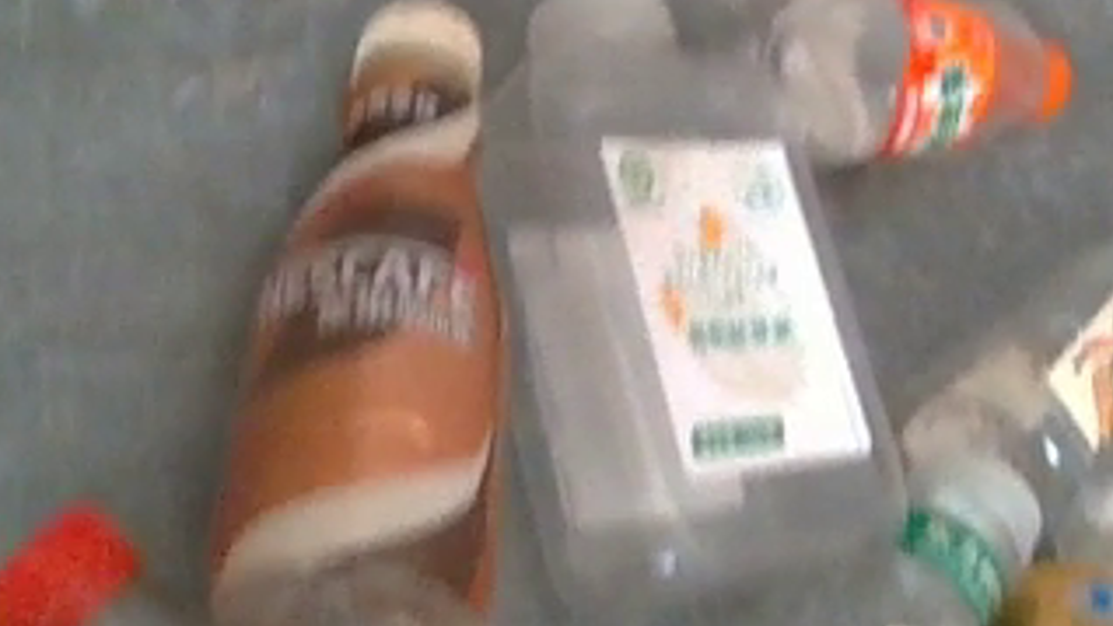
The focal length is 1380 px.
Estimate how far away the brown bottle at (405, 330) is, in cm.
29.6
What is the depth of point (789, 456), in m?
0.335
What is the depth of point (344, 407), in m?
0.275
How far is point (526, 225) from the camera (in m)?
0.335
